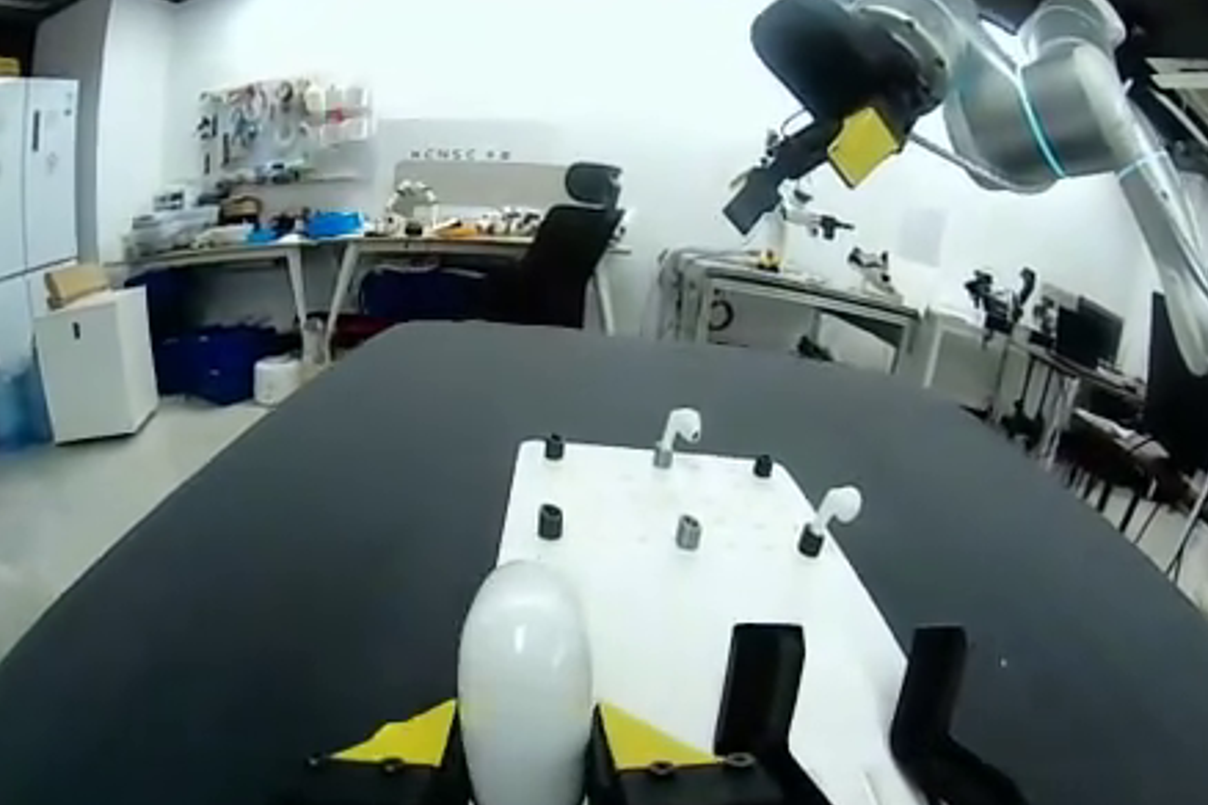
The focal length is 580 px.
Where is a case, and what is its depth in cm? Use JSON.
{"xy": [525, 682], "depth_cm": 9.4}
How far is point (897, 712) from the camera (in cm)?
14.4
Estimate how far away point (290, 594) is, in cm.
21.4
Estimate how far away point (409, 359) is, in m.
0.518
